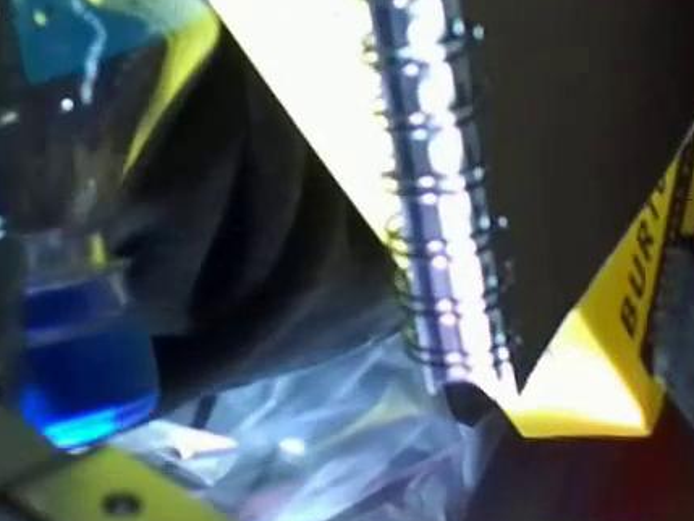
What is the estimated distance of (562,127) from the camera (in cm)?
20.2

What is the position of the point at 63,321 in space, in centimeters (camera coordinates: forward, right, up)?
(16.3, -4.0, -0.9)

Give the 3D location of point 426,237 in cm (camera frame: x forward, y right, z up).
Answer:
(18.4, 1.1, 0.4)

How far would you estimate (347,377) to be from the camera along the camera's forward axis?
0.253m

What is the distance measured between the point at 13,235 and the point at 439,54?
2.56 inches

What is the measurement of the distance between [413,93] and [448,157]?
0.44 inches

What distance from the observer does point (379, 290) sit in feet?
0.787

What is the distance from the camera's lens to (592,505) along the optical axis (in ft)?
1.064

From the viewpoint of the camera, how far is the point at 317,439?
255 mm

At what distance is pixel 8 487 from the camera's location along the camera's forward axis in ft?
0.309

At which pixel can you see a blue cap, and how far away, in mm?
[89, 374], 163 mm

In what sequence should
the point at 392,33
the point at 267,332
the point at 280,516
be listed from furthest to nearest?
the point at 280,516 → the point at 267,332 → the point at 392,33

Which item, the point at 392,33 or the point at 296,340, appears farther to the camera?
the point at 296,340

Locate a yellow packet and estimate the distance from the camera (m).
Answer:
[600,374], 0.261 m

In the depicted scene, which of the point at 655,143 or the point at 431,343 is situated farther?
the point at 655,143

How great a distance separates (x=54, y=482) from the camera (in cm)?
9.4

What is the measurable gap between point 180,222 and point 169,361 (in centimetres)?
2.7

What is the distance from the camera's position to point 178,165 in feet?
0.630
